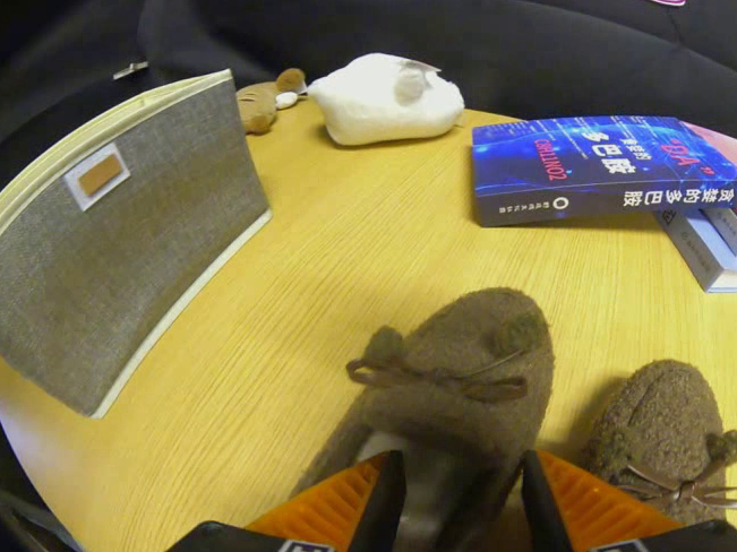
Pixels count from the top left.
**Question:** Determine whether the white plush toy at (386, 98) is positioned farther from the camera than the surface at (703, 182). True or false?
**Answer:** True.

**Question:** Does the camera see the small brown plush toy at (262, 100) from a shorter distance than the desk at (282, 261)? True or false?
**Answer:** False.

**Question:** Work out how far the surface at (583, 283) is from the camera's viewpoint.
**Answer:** About 0.252 metres.

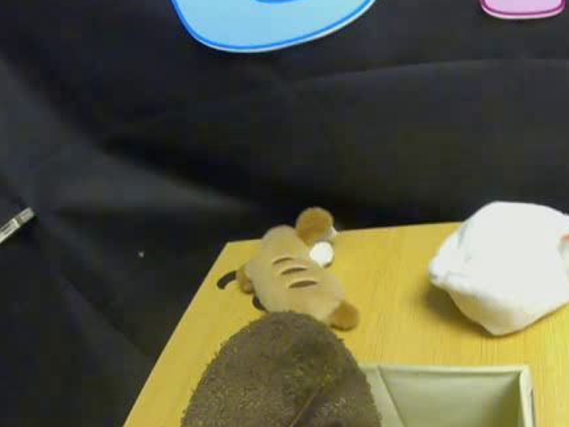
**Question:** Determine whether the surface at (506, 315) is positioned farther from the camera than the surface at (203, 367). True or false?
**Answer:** False.

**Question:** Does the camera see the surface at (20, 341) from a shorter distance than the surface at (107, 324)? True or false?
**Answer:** True.

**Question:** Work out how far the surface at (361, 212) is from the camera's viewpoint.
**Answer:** About 0.694 metres.

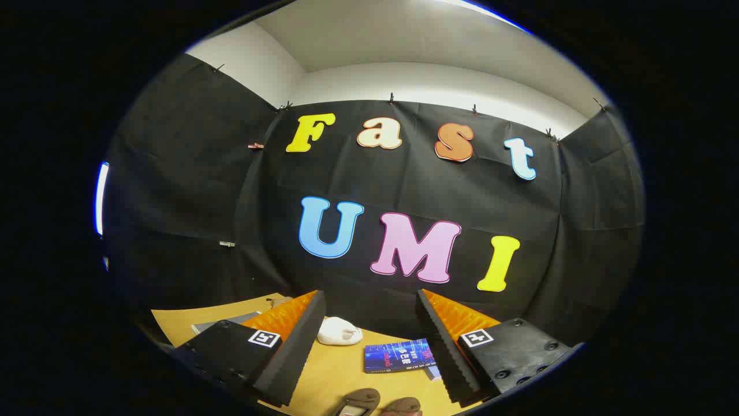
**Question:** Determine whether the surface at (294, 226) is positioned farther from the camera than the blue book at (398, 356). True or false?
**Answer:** True.

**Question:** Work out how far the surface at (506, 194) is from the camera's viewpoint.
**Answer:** About 0.741 metres.

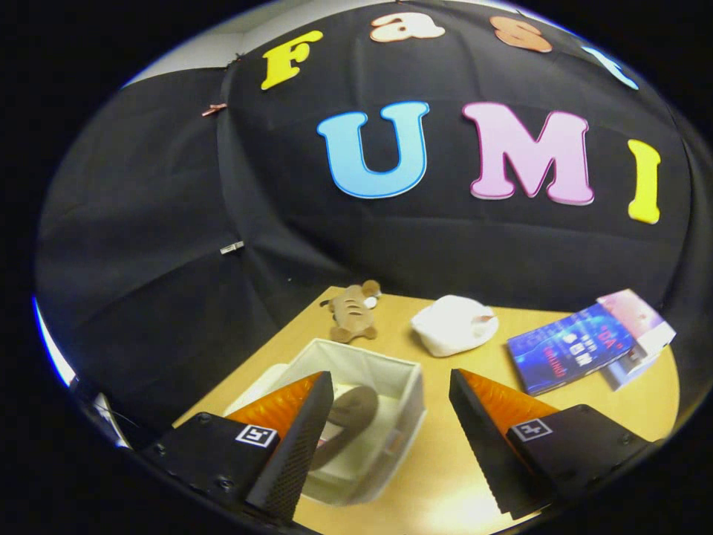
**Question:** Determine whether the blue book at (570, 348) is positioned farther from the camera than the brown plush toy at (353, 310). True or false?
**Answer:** False.

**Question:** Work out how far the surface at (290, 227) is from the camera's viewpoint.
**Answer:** About 0.883 metres.

